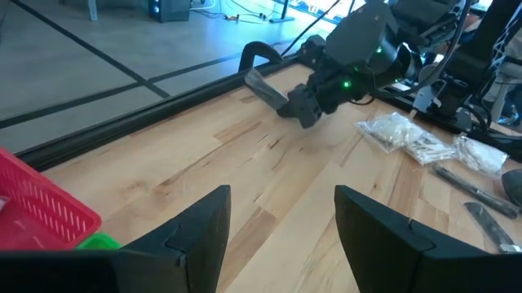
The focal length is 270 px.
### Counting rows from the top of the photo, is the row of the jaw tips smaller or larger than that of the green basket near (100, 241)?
Smaller

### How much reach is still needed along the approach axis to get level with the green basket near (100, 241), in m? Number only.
0.049

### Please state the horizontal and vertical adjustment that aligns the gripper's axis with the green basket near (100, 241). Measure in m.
left: 0.121, down: 0.065

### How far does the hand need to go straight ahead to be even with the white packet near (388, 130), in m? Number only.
0.359

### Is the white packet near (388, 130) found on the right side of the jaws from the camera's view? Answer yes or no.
Yes

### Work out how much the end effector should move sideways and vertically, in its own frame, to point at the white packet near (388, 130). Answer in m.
right: 0.214, down: 0.074

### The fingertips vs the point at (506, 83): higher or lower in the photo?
Lower

